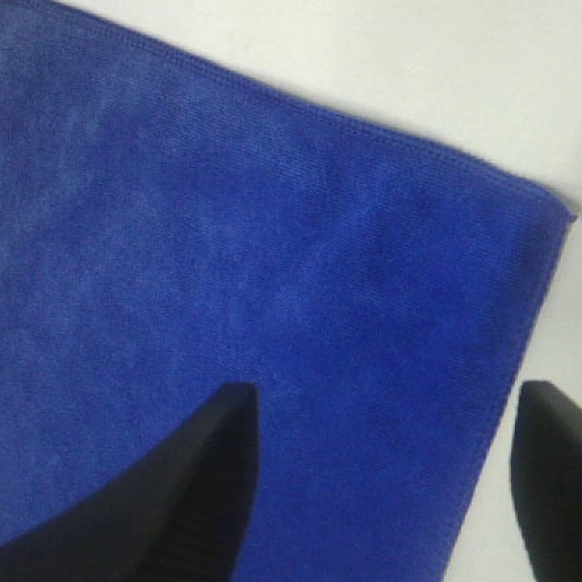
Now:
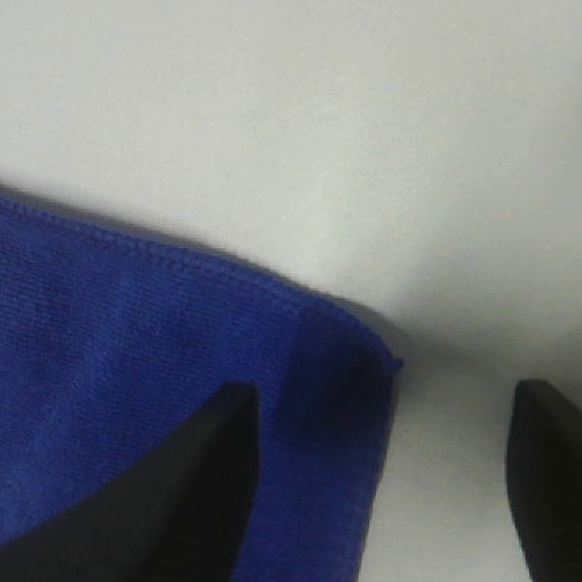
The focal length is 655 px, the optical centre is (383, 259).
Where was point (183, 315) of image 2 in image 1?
[423, 186]
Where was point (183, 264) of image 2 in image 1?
[428, 152]
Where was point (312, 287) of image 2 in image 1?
[513, 171]
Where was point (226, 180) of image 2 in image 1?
[463, 98]
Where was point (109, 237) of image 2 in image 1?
[379, 132]
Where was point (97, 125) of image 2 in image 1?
[378, 59]
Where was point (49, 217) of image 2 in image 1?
[338, 118]
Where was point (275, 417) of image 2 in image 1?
[478, 255]
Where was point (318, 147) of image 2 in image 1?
[530, 79]
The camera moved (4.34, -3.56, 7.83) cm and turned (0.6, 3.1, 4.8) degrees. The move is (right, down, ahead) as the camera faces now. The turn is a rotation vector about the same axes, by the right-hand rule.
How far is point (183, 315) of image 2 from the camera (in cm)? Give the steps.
Same point in image 1: (423, 186)
Lens distortion: small
Corrected for the turn = (423, 186) rotated by (-0.6, -3.1, -4.8) degrees = (382, 191)
Disparity in x = 382 - 183 = 199 px
Pixels from centre = 382 - 383 = -1 px
Depth = (focal length * move right - pixels from centre * move ahead) / disparity = (655 * 4.34 - (-1) * 7.83) / 199 = (2842.7 - (-7.83)) / 199 = 2850.53 / 199 = 14.3 cm
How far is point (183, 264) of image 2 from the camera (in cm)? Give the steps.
Same point in image 1: (428, 152)
Lens distortion: small
Corrected for the turn = (428, 152) rotated by (-0.6, -3.1, -4.8) degrees = (384, 157)
Disparity in x = 384 - 183 = 201 px
Pixels from centre = 384 - 383 = 1 px
Depth = (focal length * move right - pixels from centre * move ahead) / disparity = (655 * 4.34 - 1 * 7.83) / 201 = (2842.7 - 7.83) / 201 = 2834.87 / 201 = 14.1 cm
